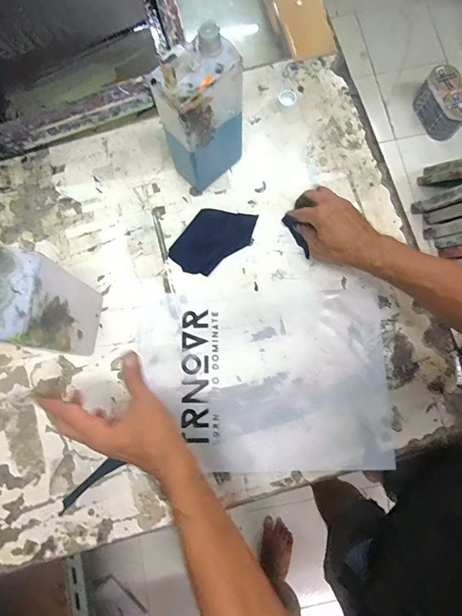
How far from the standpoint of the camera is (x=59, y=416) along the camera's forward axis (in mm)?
389

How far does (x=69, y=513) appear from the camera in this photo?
50.3 cm

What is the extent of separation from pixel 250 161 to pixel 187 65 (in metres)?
0.21

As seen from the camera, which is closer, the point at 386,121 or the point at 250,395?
the point at 250,395

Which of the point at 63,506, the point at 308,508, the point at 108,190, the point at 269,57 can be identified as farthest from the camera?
the point at 308,508

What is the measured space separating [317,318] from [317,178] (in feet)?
0.72

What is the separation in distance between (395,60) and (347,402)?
1536 mm

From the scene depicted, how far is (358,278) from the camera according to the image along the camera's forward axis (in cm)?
55.8

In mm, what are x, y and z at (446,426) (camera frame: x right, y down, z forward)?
(291, 159, 515)

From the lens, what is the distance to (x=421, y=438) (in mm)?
514

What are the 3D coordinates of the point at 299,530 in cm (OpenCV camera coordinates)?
(20.7, 67.7, 115.9)

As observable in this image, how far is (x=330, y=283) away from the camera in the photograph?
0.56 m

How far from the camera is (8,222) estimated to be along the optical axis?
1.913ft

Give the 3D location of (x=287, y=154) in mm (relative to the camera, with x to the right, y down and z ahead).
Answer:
(90, -242, 601)

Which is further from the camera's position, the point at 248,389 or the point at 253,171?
the point at 253,171

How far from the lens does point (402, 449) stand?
0.51m

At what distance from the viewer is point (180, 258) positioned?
565mm

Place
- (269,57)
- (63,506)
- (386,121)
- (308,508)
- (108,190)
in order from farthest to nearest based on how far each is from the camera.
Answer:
(386,121) > (308,508) > (269,57) > (108,190) > (63,506)

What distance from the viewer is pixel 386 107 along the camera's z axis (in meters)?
1.45

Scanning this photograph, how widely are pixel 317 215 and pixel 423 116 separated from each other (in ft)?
4.03

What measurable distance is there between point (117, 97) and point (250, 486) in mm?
572

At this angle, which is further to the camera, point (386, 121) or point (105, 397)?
point (386, 121)

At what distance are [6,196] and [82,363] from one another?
0.29 m
